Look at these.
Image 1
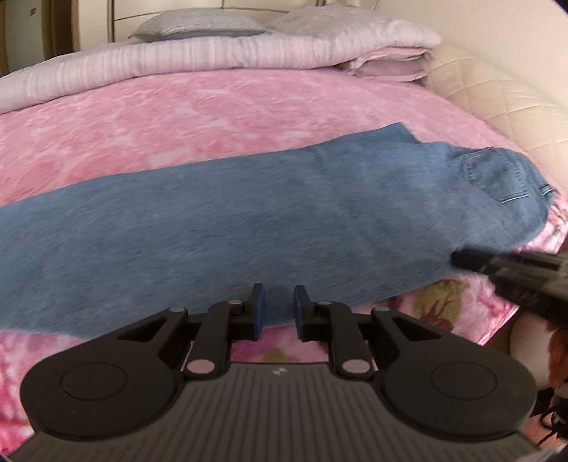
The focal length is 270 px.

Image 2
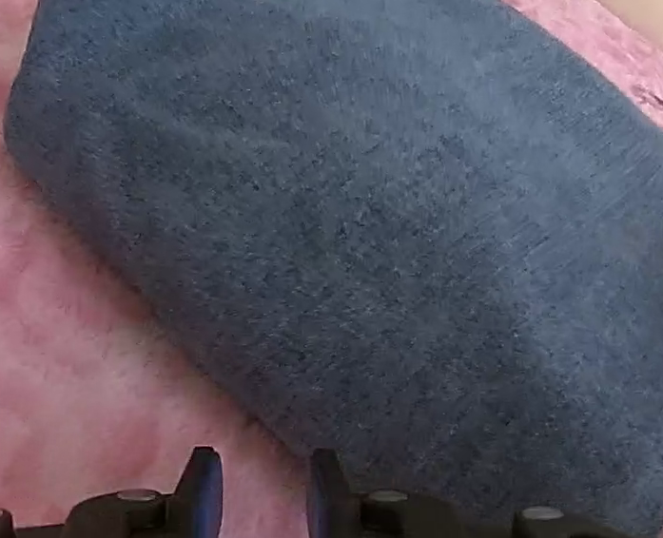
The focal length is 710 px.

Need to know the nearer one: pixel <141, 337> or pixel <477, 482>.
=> pixel <477, 482>
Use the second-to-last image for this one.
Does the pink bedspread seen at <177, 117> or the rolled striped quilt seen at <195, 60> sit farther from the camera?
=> rolled striped quilt
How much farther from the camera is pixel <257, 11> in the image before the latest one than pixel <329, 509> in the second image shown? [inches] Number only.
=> 59
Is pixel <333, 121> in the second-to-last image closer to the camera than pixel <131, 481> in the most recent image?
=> no
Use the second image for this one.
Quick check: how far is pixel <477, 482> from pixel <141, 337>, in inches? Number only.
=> 5
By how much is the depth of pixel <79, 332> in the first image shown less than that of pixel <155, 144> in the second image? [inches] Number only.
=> 3
